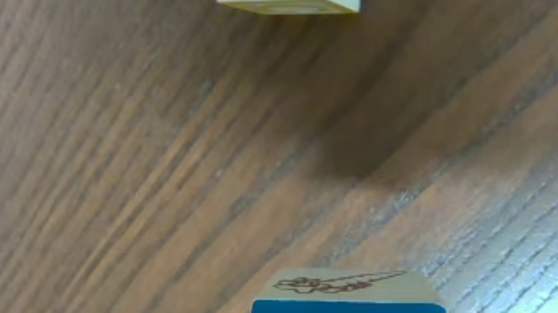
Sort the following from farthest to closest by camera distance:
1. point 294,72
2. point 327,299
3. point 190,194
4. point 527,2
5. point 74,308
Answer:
1. point 74,308
2. point 190,194
3. point 294,72
4. point 527,2
5. point 327,299

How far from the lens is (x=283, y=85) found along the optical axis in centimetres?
16.0

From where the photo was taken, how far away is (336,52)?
0.500 feet

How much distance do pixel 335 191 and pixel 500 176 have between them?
0.048 metres

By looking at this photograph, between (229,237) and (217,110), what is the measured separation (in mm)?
41

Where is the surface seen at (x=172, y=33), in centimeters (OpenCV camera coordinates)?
(-3.3, -3.9, 17.3)

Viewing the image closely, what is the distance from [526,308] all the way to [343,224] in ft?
0.189

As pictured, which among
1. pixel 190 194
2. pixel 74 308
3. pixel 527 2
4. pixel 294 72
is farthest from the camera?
pixel 74 308

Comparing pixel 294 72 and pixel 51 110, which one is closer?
pixel 294 72

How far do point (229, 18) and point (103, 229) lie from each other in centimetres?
8.8

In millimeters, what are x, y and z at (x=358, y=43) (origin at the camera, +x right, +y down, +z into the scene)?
(23, -32, 150)

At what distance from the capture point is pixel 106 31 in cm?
18.3

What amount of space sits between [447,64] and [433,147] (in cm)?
2.3

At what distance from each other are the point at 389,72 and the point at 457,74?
19 mm

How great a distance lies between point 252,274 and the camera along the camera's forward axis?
6.85 inches

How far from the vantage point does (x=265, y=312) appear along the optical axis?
8.0 cm

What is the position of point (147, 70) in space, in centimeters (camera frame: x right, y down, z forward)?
(-4.2, -2.8, 17.9)

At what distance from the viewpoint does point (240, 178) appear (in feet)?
0.560

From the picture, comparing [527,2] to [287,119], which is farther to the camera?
[287,119]

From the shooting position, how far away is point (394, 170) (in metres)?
0.150

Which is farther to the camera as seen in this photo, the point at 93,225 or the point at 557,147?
the point at 93,225

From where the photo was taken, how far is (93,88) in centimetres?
18.9

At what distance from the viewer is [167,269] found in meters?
0.187
